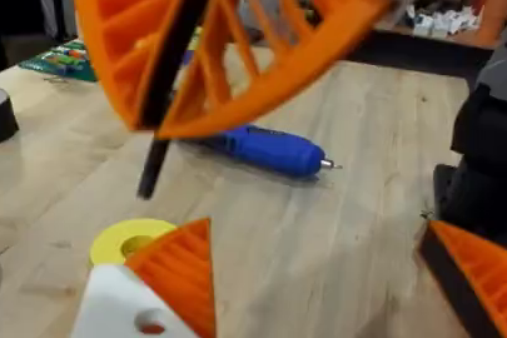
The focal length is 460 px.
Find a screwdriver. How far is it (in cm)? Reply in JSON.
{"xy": [277, 150], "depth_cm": 52.7}
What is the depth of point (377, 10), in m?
0.112
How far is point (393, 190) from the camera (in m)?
0.530
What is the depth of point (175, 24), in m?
0.128
